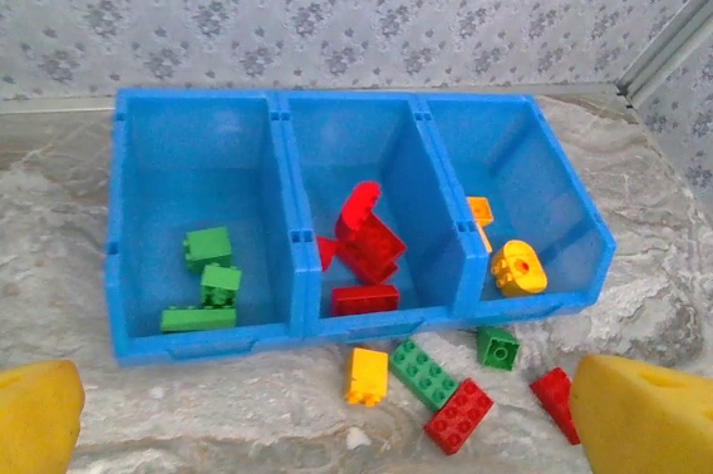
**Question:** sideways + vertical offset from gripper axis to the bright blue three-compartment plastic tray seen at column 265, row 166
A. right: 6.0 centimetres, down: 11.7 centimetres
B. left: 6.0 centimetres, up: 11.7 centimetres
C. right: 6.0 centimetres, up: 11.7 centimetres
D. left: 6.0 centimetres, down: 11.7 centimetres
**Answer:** D

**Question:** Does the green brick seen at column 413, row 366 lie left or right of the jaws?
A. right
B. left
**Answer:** A

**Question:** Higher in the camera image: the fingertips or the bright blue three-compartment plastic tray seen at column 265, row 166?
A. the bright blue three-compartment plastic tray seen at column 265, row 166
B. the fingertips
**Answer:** A

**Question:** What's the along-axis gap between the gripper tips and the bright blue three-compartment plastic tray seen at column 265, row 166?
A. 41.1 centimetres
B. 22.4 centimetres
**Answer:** A

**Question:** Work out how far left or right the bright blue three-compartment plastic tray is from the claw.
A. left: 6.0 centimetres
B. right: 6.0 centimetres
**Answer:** A

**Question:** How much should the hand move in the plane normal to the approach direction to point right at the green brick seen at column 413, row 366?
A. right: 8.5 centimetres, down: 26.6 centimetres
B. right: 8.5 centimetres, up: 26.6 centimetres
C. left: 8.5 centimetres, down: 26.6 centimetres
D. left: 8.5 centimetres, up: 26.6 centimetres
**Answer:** A

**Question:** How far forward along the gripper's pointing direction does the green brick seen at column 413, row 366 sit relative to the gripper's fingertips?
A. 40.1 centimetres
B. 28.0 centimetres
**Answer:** B

